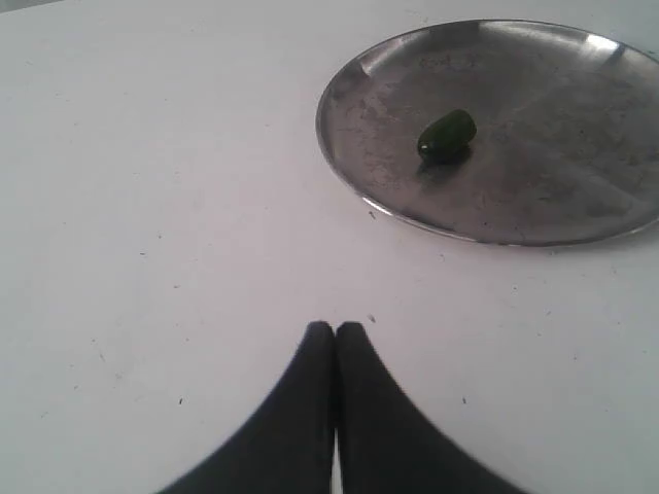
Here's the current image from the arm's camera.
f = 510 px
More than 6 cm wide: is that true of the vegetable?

No

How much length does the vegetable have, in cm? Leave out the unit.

4.4

